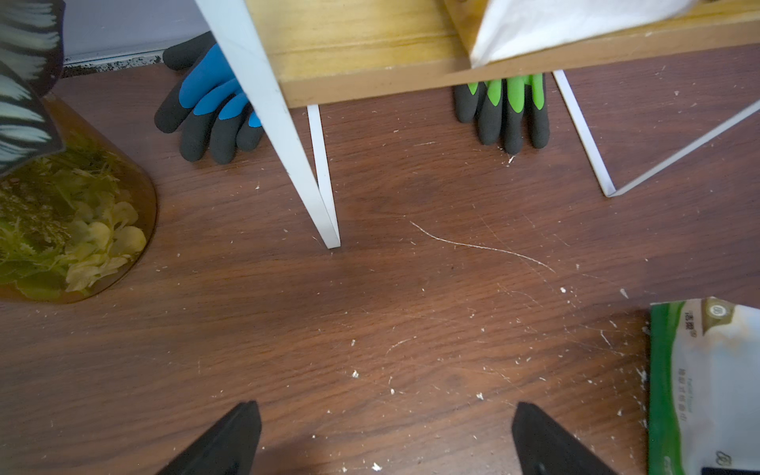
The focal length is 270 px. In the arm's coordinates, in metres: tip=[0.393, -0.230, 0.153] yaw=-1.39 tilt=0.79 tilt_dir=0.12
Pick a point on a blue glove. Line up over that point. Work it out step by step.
Blue glove: pixel (210, 103)
Going straight down, the gripper lands at: (371, 376)
Offset right in the picture: about -0.155 m
Offset up in the picture: about 0.229 m
Picture right, in the arm's axes = (cos(yaw), sin(yaw)) = (cos(-1.39), sin(-1.39)) = (0.180, -0.984)
Picture up, in the arm's axes = (-sin(yaw), cos(yaw)) = (0.984, 0.180)
Move = offset right * picture right + offset up * picture up = -0.155 * (0.180, -0.984) + 0.229 * (0.984, 0.180) = (0.197, 0.194) m
New position = tip + move = (0.393, -0.230) + (0.197, 0.194) = (0.590, -0.036) m
Distance to move = sqrt(0.197^2 + 0.194^2) = 0.276 m
Lined up already (within 0.02 m)? 0.276 >= 0.02, so no
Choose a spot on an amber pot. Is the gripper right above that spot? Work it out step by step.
Amber pot: pixel (74, 214)
Going straight down, the gripper lands at: (371, 376)
Offset right in the picture: about -0.213 m
Offset up in the picture: about 0.107 m
Picture right, in the arm's axes = (cos(yaw), sin(yaw)) = (cos(-1.39), sin(-1.39)) = (0.180, -0.984)
Picture up, in the arm's axes = (-sin(yaw), cos(yaw)) = (0.984, 0.180)
Move = offset right * picture right + offset up * picture up = -0.213 * (0.180, -0.984) + 0.107 * (0.984, 0.180) = (0.067, 0.229) m
New position = tip + move = (0.393, -0.230) + (0.067, 0.229) = (0.460, -0.001) m
Distance to move = sqrt(0.067^2 + 0.229^2) = 0.239 m
Lined up (within 0.02 m)? 0.239 >= 0.02, so no
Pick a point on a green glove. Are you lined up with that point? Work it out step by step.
Green glove: pixel (504, 112)
Going straight down, the gripper lands at: (371, 376)
Offset right in the picture: about 0.136 m
Offset up in the picture: about 0.236 m
Picture right, in the arm's axes = (cos(yaw), sin(yaw)) = (cos(-1.39), sin(-1.39)) = (0.180, -0.984)
Picture up, in the arm's axes = (-sin(yaw), cos(yaw)) = (0.984, 0.180)
Move = offset right * picture right + offset up * picture up = 0.136 * (0.180, -0.984) + 0.236 * (0.984, 0.180) = (0.257, -0.091) m
New position = tip + move = (0.393, -0.230) + (0.257, -0.091) = (0.650, -0.321) m
Distance to move = sqrt(0.257^2 + (-0.091)^2) = 0.273 m
Lined up (within 0.02 m)? 0.273 >= 0.02, so no
